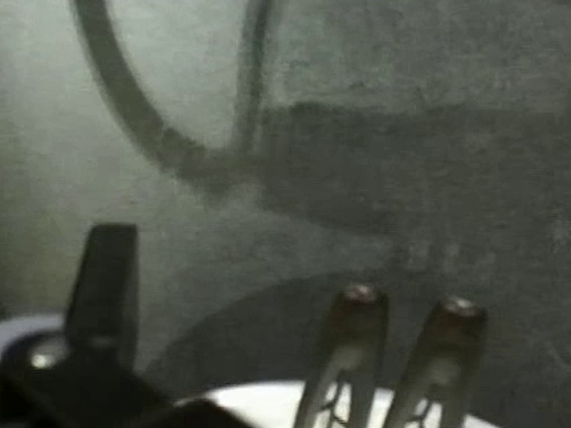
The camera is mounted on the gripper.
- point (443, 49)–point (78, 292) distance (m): 0.145
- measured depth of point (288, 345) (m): 0.273
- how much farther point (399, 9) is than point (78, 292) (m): 0.115
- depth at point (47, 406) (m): 0.104
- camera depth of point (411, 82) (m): 0.251
